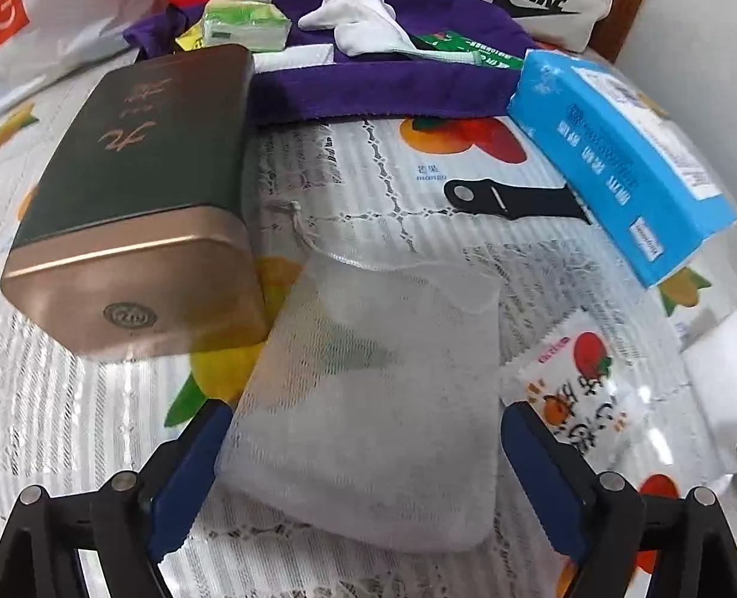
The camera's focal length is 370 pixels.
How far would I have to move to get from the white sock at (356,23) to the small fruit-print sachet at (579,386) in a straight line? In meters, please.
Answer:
Roughly 0.264 m.
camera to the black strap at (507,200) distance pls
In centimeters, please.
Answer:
Looks like 18.4 cm.
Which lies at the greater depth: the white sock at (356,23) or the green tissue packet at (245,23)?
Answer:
The white sock is deeper.
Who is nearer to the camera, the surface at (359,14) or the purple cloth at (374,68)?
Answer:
The purple cloth at (374,68) is the nearer one.
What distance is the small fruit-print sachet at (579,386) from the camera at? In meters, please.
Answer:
0.130 m or so.
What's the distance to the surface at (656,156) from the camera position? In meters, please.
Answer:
The camera is 0.140 m from the surface at (656,156).
